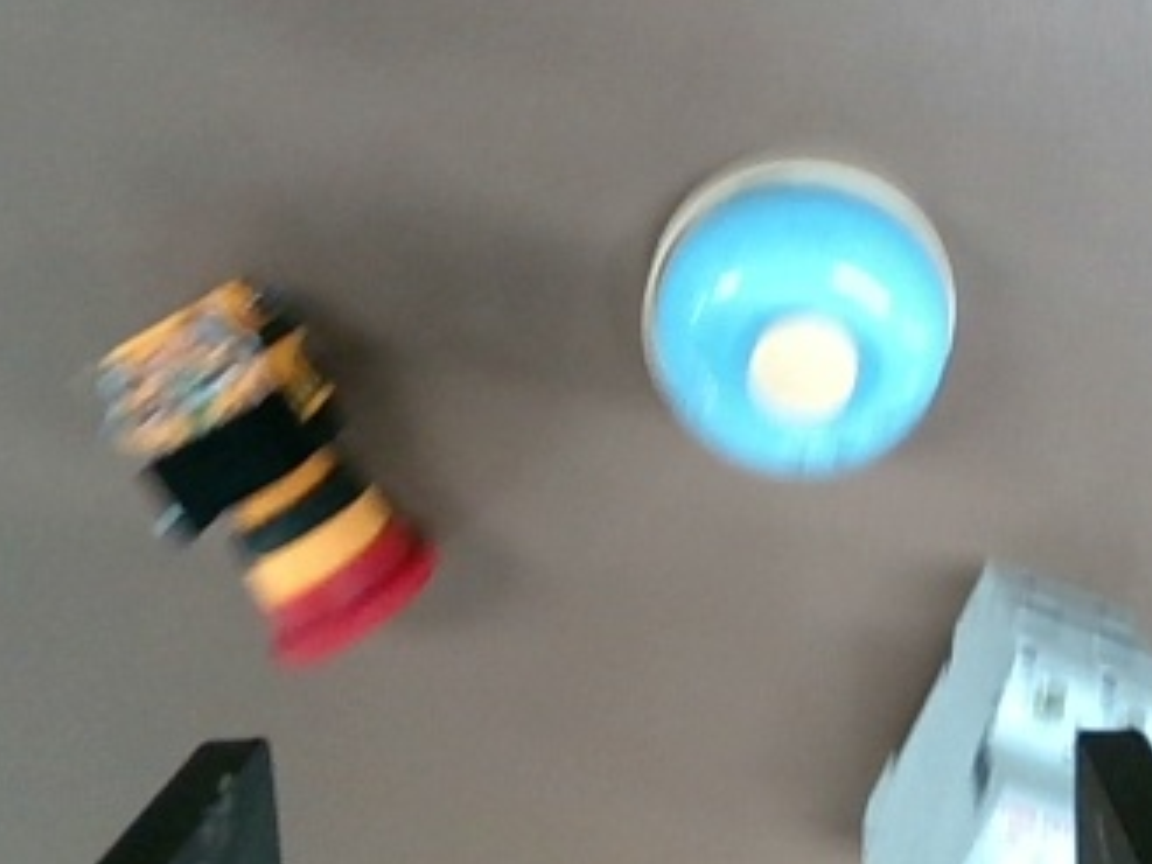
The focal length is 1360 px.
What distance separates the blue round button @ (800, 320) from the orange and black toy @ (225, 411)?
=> roughly 117 mm
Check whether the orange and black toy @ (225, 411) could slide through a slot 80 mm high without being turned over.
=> yes
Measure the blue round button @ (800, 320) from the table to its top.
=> roughly 41 mm
